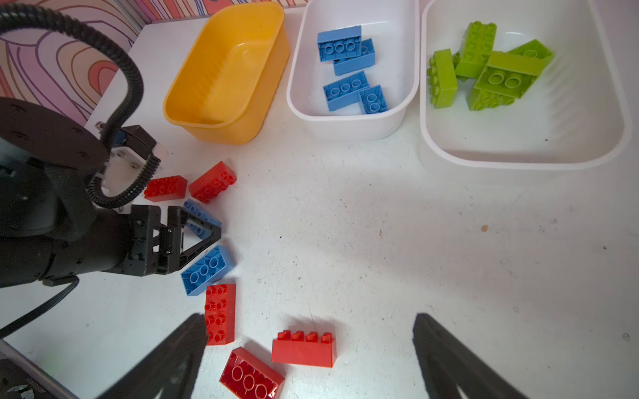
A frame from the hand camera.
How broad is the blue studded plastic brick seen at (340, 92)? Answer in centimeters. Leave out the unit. 3.9
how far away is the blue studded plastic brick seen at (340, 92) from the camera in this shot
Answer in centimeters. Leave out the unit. 34.1
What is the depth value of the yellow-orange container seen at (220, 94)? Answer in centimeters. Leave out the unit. 43.2
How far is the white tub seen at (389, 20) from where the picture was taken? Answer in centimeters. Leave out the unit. 37.1
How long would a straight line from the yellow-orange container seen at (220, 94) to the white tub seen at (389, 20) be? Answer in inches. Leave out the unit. 12.7
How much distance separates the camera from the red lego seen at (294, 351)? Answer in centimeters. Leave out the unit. 22.8
